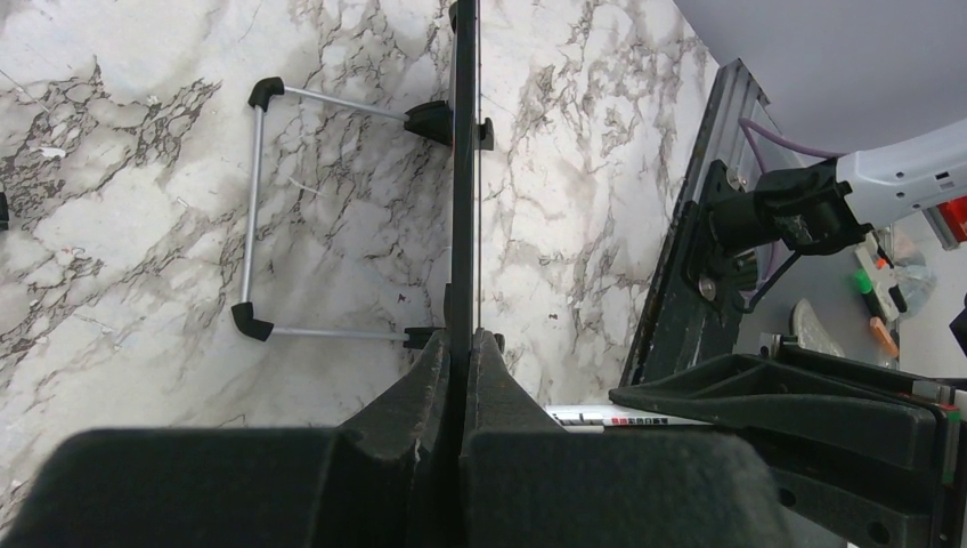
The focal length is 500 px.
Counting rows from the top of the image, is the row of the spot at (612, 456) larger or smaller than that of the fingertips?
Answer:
The row number is larger for the spot at (612, 456).
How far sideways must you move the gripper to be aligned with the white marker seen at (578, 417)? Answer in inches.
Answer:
Estimate: 2.0 inches right.
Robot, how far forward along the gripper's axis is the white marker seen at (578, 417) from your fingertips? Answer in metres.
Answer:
0.021 metres forward.
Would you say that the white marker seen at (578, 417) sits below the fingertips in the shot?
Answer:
Yes.
